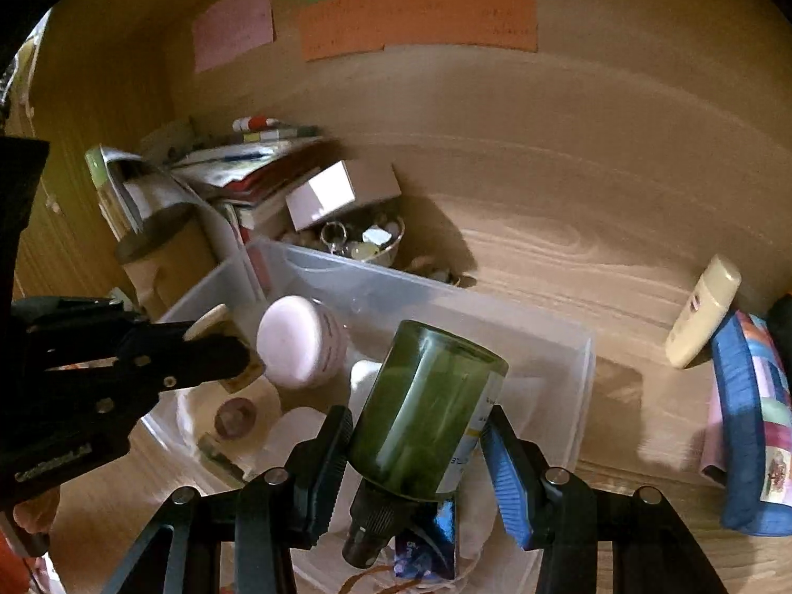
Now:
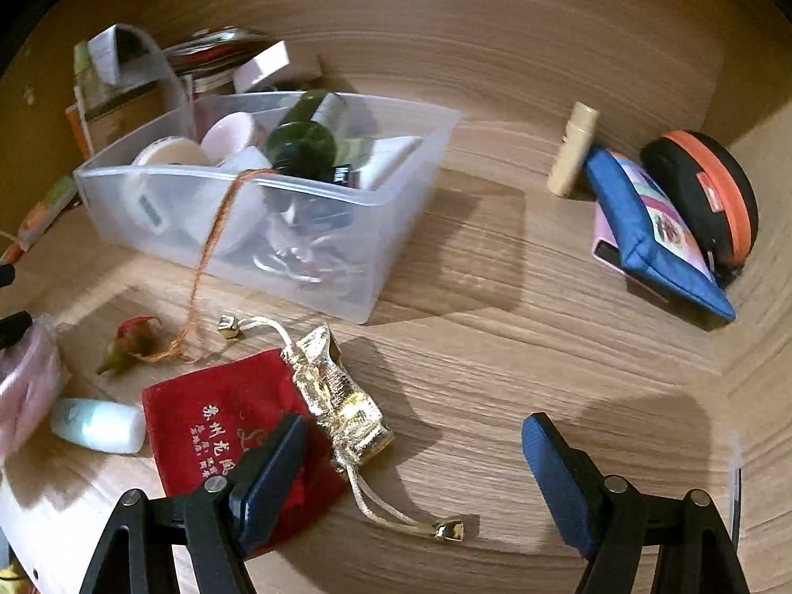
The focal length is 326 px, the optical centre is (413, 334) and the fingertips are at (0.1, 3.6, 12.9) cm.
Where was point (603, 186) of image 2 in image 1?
[727, 392]
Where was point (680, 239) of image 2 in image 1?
[784, 478]
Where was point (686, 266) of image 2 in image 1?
[779, 508]
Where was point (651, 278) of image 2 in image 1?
[740, 531]
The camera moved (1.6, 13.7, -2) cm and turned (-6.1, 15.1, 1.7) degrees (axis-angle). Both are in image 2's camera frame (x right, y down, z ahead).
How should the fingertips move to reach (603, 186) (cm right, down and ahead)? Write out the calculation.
Same point in image 1: (727, 392)
Lens distortion: too large to triangulate
Estimated depth ~ 21.8 cm
Right of the camera ~ 15.8 cm
Down from the camera ~ -12.3 cm
From the fingertips = (right, down, depth) - fingertips = (15.8, -12.3, 21.8) - (0.1, 3.6, 12.9) = (15.7, -15.9, 8.9) cm
Between the fingers? no
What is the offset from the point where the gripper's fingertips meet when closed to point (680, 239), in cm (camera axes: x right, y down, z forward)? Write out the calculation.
Same point in image 1: (784, 478)
Lens distortion: too large to triangulate
Estimated depth ~ 16.5 cm
Right of the camera ~ 18.8 cm
Down from the camera ~ -6.7 cm
From the fingertips = (right, down, depth) - fingertips = (18.8, -6.7, 16.5) - (0.1, 3.6, 12.9) = (18.7, -10.3, 3.6) cm
Between the fingers? no
